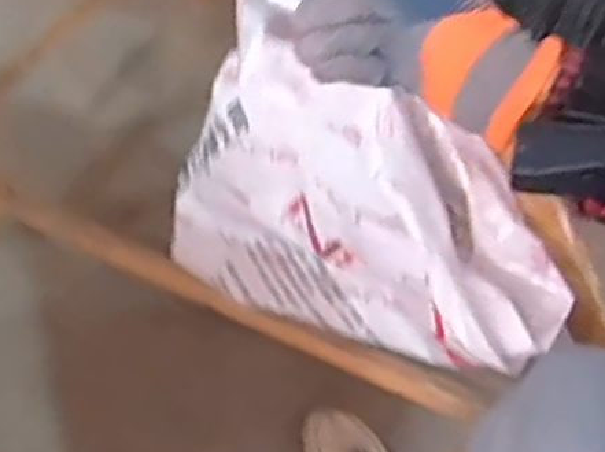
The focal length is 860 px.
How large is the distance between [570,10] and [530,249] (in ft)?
0.736

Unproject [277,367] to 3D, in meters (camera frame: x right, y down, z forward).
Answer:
(-0.033, 0.188, 1.128)

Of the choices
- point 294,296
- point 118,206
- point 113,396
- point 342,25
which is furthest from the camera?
point 118,206

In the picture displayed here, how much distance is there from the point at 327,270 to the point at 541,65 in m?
0.468

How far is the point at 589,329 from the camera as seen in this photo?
0.844 metres

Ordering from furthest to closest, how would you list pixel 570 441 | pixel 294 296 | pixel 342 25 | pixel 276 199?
1. pixel 294 296
2. pixel 276 199
3. pixel 570 441
4. pixel 342 25

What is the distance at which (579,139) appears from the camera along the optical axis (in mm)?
422

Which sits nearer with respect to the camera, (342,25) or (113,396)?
(342,25)

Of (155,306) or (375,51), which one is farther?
(155,306)

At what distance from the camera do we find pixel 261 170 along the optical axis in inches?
32.66

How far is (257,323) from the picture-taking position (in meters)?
1.020

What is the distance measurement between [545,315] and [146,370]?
1.775 feet

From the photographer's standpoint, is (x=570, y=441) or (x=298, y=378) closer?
(x=570, y=441)

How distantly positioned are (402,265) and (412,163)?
0.385 feet

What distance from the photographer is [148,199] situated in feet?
4.182

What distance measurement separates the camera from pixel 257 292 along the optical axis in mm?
968

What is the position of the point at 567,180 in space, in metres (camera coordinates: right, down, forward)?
(0.128, -0.022, 0.423)

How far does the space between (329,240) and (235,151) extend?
12.7 centimetres

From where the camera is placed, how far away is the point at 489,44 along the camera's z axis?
469 millimetres

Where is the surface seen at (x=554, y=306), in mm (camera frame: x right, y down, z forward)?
(212, 68, 732)

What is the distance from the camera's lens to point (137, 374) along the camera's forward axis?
3.509 ft

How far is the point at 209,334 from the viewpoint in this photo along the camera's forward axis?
112.3 cm

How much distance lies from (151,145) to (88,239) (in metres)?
0.301
